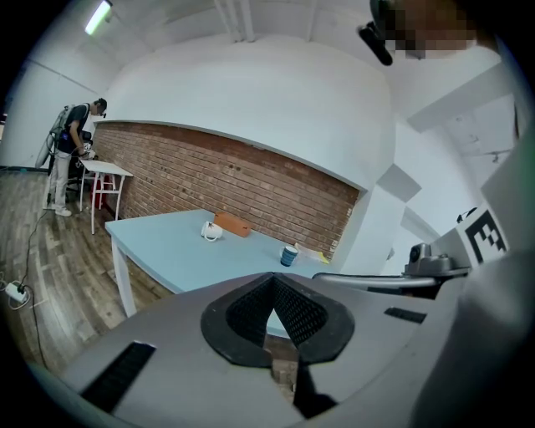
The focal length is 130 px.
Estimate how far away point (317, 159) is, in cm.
85.1
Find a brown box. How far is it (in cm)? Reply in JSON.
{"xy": [233, 224], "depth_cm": 79.4}
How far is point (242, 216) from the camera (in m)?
1.04
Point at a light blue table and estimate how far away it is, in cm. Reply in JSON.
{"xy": [167, 251], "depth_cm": 37.0}
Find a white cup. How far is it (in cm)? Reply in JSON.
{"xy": [211, 231], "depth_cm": 58.1}
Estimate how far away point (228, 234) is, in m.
0.75
